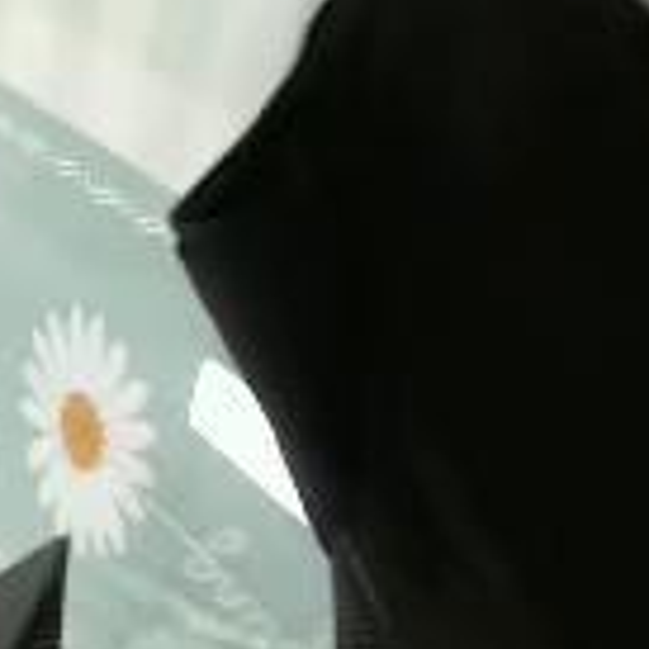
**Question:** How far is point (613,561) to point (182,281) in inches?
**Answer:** 8.4

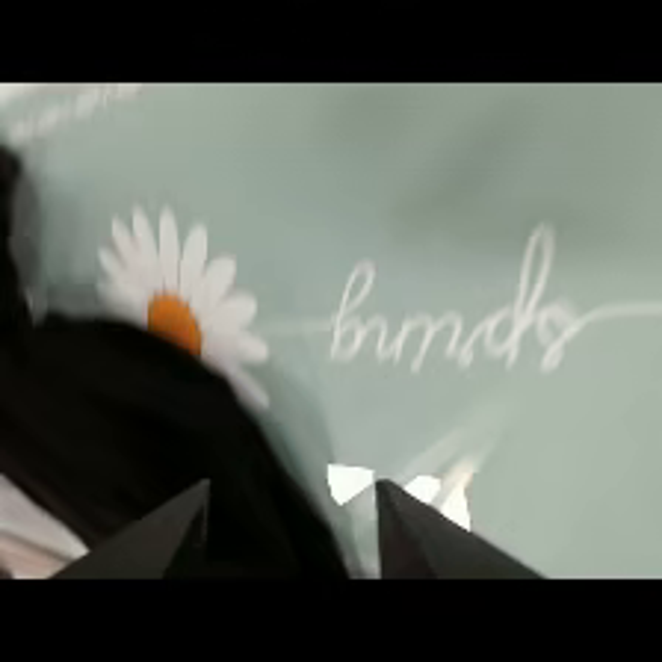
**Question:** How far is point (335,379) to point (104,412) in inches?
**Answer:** 5.2

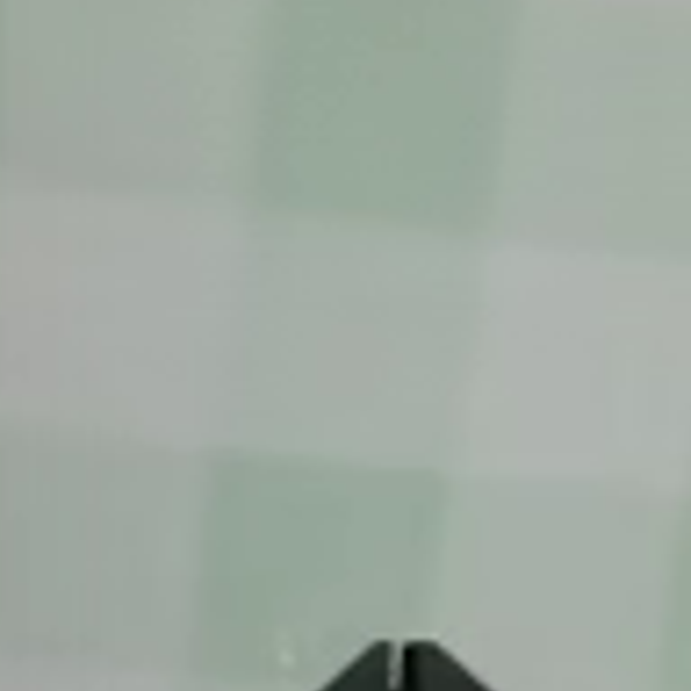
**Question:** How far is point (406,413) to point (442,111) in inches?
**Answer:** 2.0

